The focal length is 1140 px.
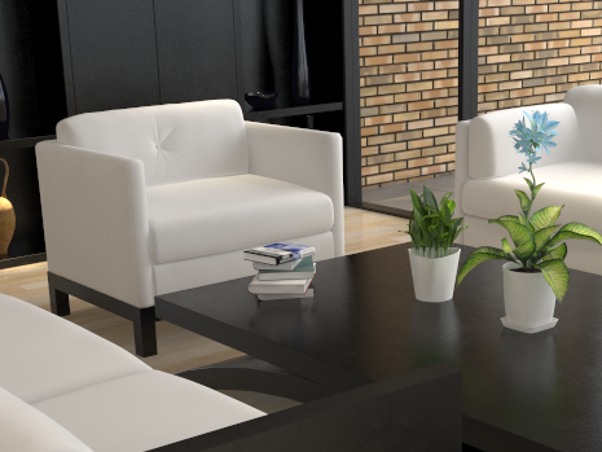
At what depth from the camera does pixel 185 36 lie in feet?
20.6

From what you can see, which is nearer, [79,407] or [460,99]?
[79,407]

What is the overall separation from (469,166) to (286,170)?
0.78 metres

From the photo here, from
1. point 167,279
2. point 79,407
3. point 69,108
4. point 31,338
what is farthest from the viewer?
point 69,108

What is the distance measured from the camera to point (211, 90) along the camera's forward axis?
641 cm

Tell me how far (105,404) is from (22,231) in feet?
13.1

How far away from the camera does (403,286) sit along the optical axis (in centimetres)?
384

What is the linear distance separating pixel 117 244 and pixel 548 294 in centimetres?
175

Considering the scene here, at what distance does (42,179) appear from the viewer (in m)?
4.78

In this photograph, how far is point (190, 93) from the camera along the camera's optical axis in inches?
249

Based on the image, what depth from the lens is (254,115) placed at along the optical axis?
6607mm

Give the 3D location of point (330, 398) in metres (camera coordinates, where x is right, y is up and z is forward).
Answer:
(0.04, -0.26, 1.70)

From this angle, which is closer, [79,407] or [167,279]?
[79,407]

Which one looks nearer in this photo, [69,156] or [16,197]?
[69,156]

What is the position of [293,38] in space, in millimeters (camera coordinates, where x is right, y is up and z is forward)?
(-47, 1134, 7121)

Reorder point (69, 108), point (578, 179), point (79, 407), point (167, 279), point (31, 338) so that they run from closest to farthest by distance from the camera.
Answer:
point (79, 407) < point (31, 338) < point (167, 279) < point (578, 179) < point (69, 108)

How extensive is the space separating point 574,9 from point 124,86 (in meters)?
2.30

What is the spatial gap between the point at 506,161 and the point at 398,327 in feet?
5.55

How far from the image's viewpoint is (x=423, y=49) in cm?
644

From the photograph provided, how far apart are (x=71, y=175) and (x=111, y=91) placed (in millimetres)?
1584

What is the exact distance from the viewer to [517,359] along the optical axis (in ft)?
10.1

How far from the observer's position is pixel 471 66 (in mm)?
6168

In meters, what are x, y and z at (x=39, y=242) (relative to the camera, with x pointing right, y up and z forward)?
(-1.41, -0.09, 6.17)
